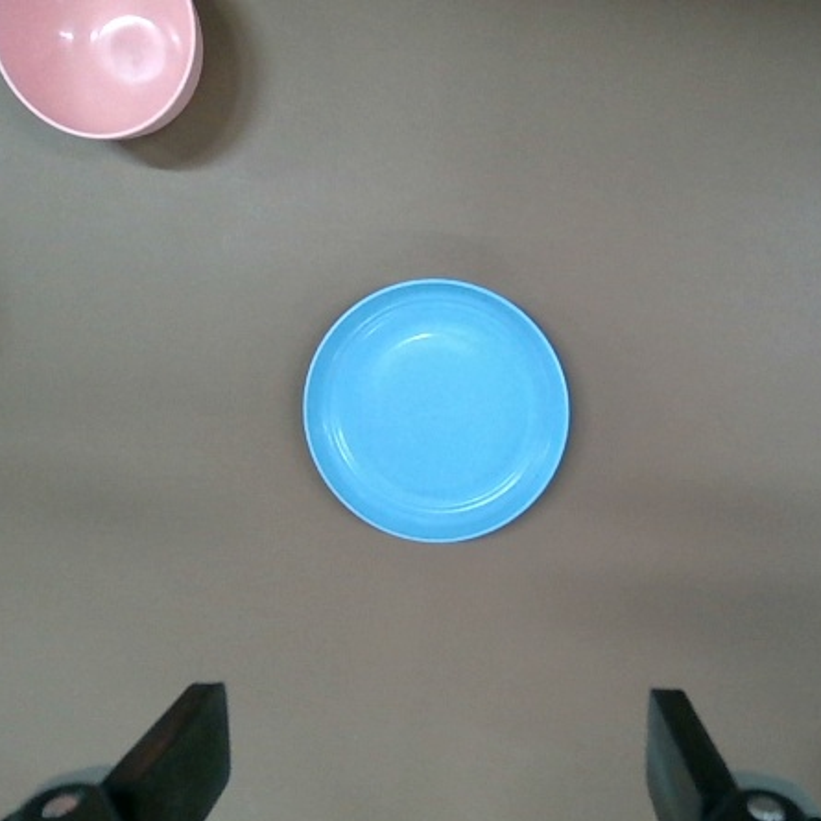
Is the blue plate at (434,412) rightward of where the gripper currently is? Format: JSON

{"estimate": false}

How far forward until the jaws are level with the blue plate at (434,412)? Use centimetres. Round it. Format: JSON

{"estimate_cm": 40}

